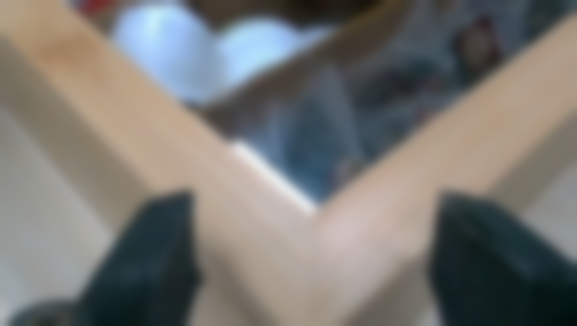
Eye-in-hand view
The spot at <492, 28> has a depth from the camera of 0.195 metres.
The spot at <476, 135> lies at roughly 0.125 metres from the camera.
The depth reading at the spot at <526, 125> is 0.130 metres.
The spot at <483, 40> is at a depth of 0.197 metres.
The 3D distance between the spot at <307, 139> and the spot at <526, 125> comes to 0.069 metres.
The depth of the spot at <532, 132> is 0.127 metres.
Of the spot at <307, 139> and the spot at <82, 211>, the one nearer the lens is the spot at <307, 139>.
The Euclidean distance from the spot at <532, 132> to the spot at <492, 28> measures 0.082 metres.
